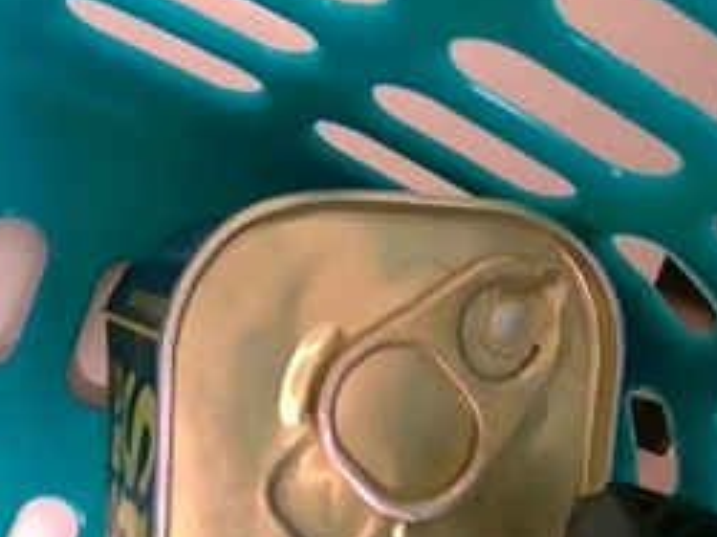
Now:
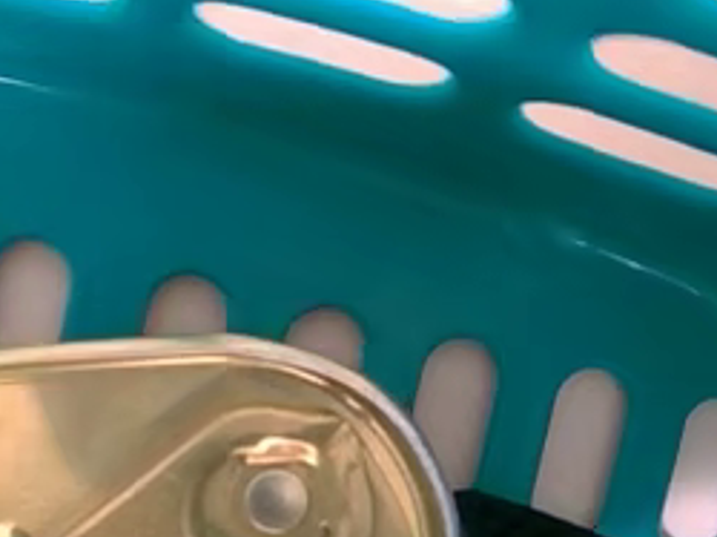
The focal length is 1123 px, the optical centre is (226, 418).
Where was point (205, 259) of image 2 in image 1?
[31, 206]
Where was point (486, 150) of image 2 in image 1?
[276, 154]
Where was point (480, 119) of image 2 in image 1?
[279, 126]
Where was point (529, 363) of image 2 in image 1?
hidden
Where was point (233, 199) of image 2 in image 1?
[64, 157]
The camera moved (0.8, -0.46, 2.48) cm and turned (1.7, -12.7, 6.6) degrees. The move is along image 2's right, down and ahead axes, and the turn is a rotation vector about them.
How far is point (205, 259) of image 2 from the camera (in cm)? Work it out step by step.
In image 1: (31, 206)
Lens distortion: small
Without the rotation = (31, 206) rotated by (-1.7, 12.7, -6.6) degrees = (261, 253)
Shift in x = 261 − 205 = 56 px
Pixels from centre = 261 − 226 = 35 px
Depth = (focal length × move right − pixels from centre × move ahead) ÷ shift = (1123 × 0.8 − 35 × 2.48) ÷ 56 = (898.4 − 86.8) ÷ 56 = 811.6 ÷ 56 = 14.5 cm
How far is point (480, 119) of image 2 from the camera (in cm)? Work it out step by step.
In image 1: (279, 126)
Lens distortion: small
Without the rotation = (279, 126) rotated by (-1.7, 12.7, -6.6) degrees = (500, 134)
Shift in x = 500 − 480 = 20 px
Pixels from centre = 500 − 226 = 274 px
Depth = (focal length × move right − pixels from centre × move ahead) ÷ shift = (1123 × 0.8 − 274 × 2.48) ÷ 20 = (898.4 − 679.52) ÷ 20 = 218.88 ÷ 20 = 10.9 cm
